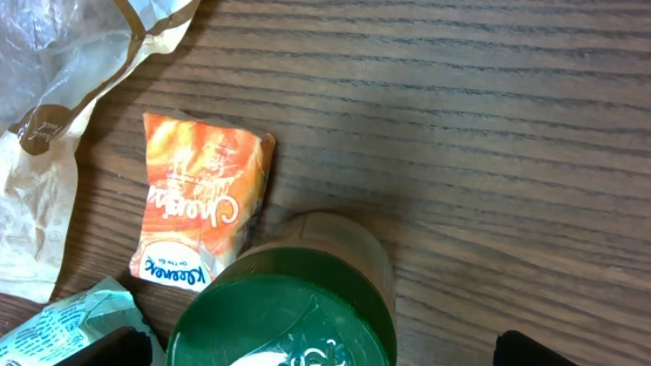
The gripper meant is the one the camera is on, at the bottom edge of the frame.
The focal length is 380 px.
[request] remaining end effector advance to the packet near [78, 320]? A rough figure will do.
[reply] 6 centimetres
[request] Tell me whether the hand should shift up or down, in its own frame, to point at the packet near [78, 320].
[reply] down
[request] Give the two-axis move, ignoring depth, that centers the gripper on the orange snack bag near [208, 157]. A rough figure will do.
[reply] left 5 centimetres, then up 3 centimetres
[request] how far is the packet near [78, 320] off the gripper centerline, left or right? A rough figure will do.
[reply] left 11 centimetres
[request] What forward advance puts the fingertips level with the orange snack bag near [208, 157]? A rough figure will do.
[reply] 8 centimetres
